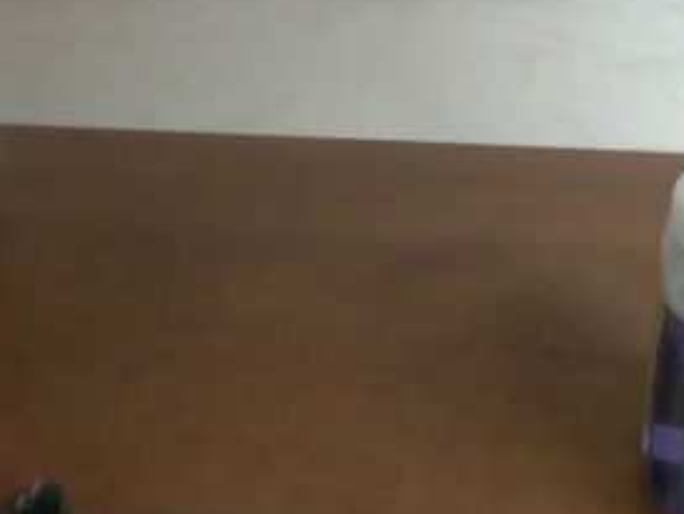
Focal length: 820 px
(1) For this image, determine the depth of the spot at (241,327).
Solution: 0.458 m
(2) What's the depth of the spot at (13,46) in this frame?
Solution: 0.736 m
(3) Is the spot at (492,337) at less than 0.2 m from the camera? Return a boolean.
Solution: false
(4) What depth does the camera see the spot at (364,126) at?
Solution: 0.666 m
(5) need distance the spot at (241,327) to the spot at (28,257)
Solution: 0.177 m
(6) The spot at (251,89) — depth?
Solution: 0.682 m
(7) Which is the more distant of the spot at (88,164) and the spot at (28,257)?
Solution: the spot at (88,164)
